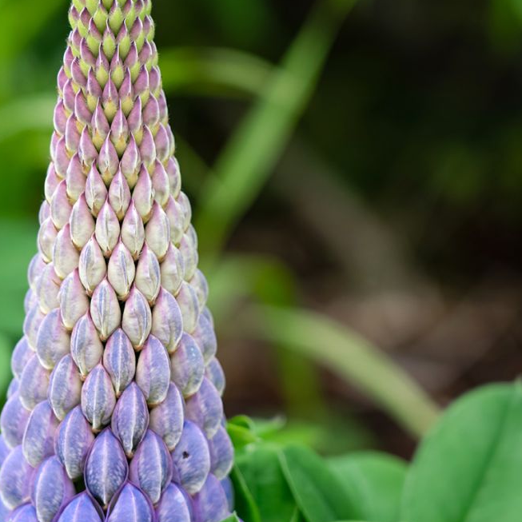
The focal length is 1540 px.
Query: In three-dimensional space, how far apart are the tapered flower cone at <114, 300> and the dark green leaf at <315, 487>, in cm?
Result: approximately 6.6 centimeters
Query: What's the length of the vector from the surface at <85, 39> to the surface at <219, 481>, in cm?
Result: approximately 8.5 centimeters
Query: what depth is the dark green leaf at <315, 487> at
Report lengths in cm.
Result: approximately 30.8 centimeters
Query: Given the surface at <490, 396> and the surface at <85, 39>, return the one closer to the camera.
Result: the surface at <85, 39>
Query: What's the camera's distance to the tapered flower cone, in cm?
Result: approximately 27.2 centimeters
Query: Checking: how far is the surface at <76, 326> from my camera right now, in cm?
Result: approximately 27.3 centimeters
